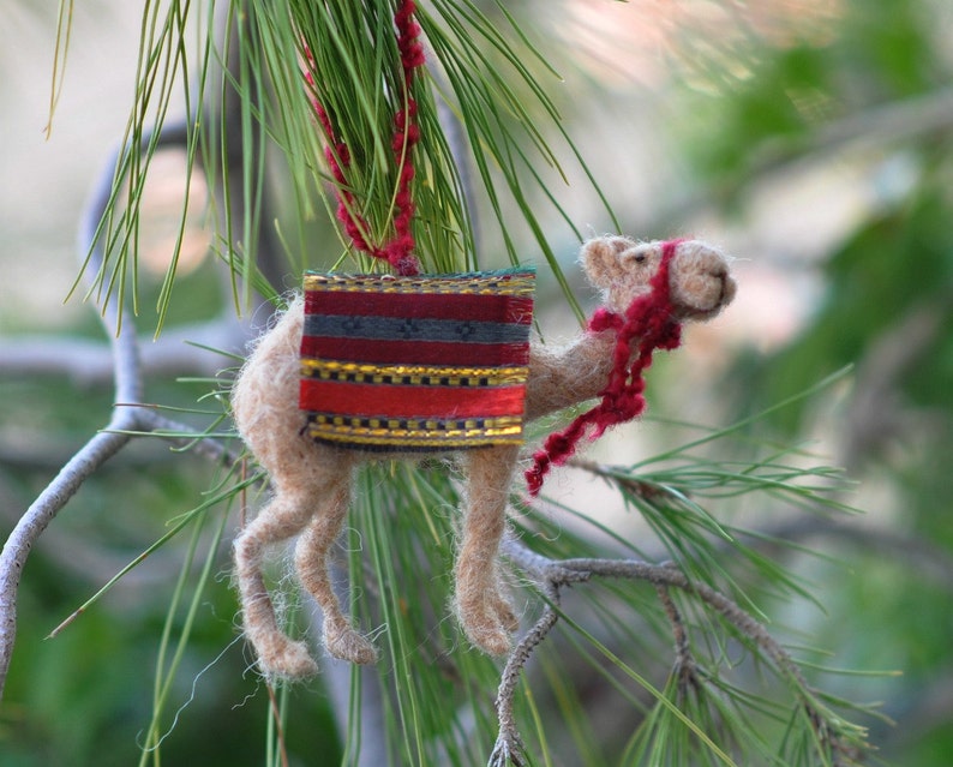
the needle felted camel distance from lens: 32.3 cm.
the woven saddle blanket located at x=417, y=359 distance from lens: 31.5 cm.
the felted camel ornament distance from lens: 31.6 cm.
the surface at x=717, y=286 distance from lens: 31.7 cm.
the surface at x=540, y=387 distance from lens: 33.0 cm.
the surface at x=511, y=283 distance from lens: 31.7 cm.
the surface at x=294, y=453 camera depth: 31.2 cm.
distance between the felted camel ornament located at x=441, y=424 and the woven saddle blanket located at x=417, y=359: 1.4 cm.
